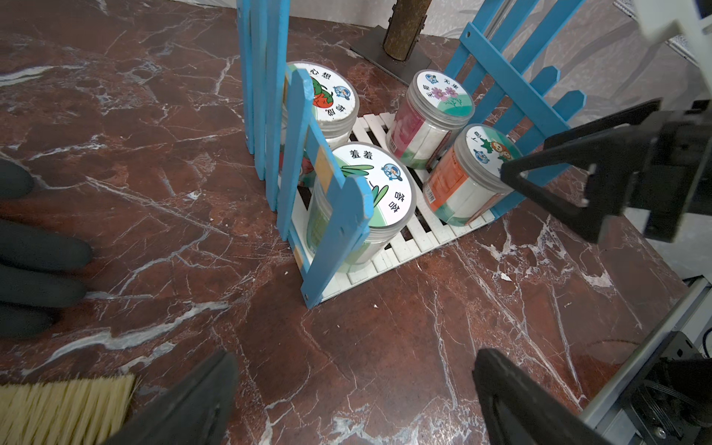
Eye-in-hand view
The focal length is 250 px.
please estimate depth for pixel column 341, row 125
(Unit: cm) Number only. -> 22.8
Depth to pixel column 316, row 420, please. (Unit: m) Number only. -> 0.203
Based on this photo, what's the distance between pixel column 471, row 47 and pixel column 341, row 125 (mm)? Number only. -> 227
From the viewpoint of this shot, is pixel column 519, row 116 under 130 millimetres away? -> no
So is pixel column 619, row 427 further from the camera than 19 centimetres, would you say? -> yes
